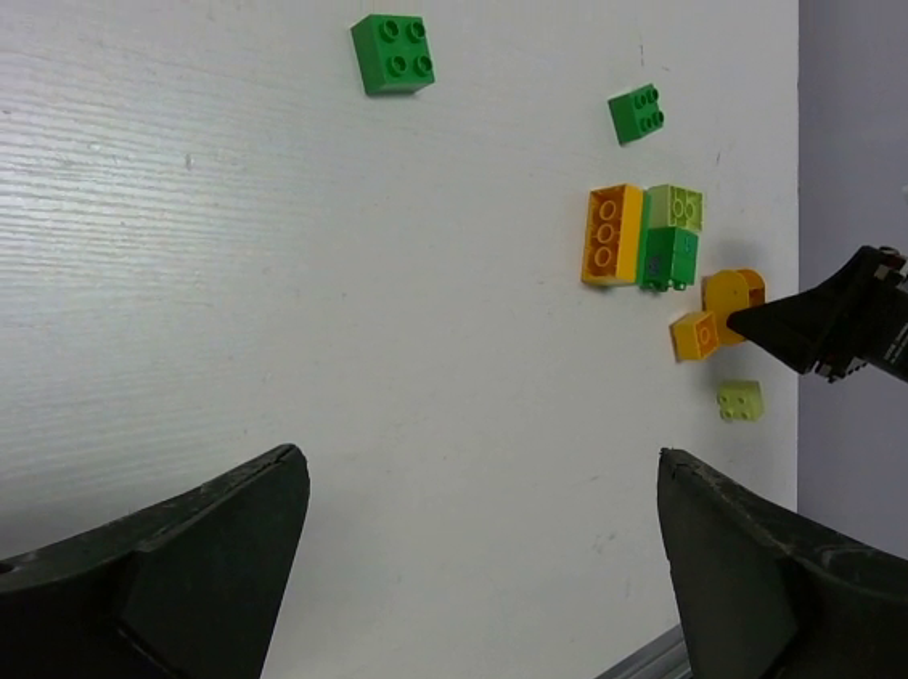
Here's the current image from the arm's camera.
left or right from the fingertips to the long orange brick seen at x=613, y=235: right
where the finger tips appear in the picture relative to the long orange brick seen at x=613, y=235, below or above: below
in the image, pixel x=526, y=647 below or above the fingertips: below
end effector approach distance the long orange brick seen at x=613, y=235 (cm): 26.9
